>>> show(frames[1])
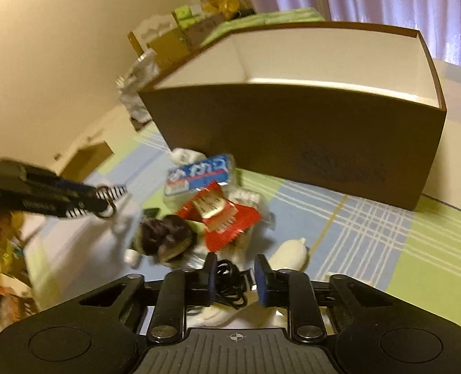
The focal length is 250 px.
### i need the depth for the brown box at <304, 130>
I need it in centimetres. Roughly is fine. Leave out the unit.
21

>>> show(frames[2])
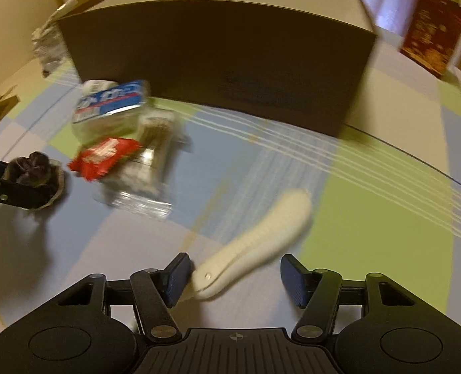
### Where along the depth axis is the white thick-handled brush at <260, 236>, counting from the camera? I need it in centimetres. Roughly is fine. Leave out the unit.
14

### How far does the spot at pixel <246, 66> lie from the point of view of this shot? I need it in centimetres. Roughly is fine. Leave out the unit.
20

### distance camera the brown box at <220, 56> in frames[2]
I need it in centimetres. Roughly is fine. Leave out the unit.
20

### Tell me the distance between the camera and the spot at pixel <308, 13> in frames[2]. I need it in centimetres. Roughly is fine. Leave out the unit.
14

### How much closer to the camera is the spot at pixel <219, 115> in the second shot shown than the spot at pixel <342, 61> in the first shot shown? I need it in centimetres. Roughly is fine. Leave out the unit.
10

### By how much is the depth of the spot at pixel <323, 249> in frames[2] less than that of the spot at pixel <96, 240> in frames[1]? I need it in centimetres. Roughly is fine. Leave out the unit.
13

